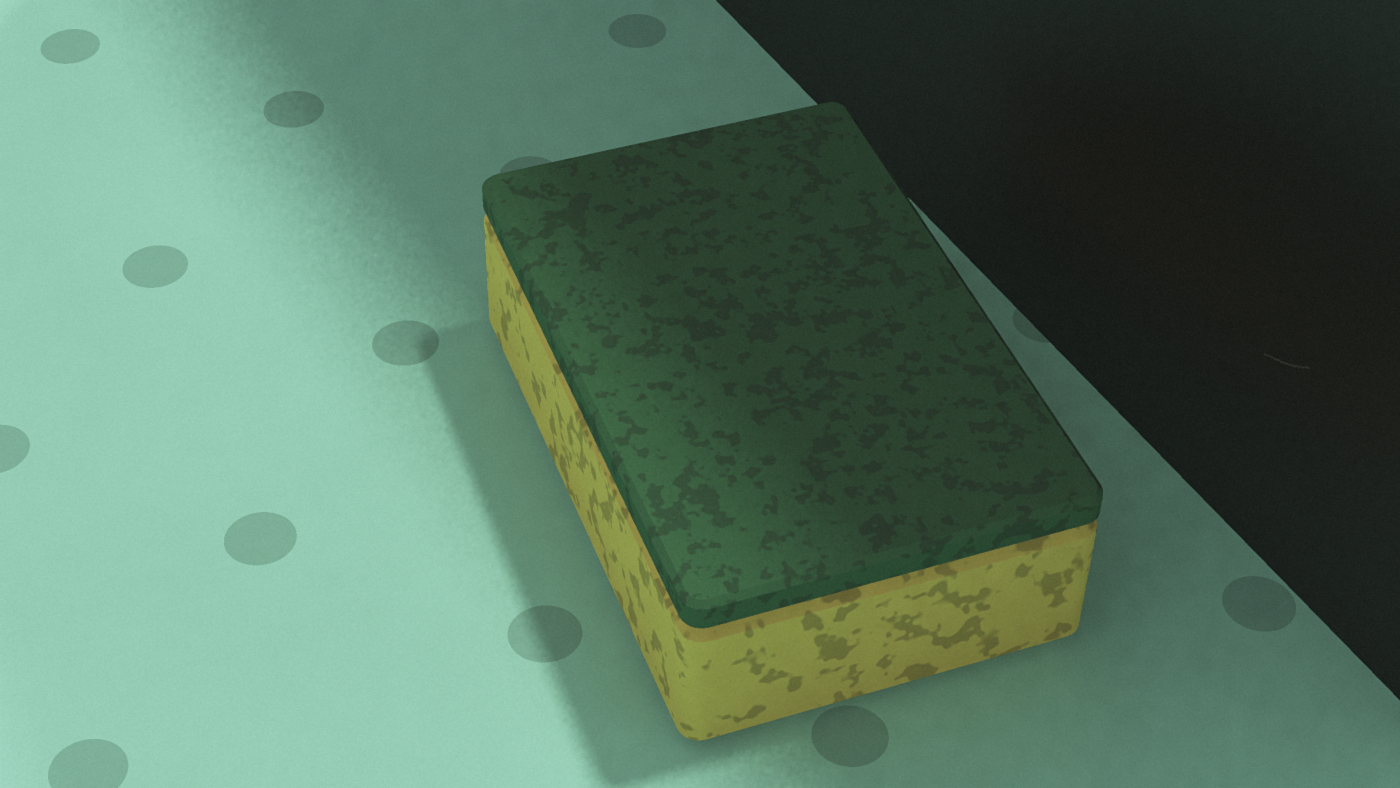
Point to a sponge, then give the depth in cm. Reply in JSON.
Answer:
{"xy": [783, 417], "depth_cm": 37.3}

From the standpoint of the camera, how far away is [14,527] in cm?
39.8

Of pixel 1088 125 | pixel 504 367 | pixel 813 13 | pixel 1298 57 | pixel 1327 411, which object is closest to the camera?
pixel 1298 57

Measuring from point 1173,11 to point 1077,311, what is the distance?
6.9cm

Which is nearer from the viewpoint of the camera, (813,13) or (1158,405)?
(1158,405)

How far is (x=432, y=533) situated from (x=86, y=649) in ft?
0.186

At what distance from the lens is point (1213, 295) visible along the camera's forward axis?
0.384 m

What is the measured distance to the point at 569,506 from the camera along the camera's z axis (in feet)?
1.323

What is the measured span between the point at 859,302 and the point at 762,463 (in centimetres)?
3.9

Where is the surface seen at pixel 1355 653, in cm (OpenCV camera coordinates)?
(10.1, 4.0, 38.3)

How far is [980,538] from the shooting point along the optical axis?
35.8 cm

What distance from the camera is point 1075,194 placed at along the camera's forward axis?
41.0cm

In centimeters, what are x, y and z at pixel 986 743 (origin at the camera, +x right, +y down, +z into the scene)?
(4.3, 5.2, 37.0)

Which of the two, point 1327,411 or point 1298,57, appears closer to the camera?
point 1298,57

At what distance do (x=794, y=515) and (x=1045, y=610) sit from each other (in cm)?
4.5

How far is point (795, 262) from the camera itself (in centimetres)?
39.8

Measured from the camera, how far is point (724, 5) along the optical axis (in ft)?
1.651

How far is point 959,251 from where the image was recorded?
1.479 ft
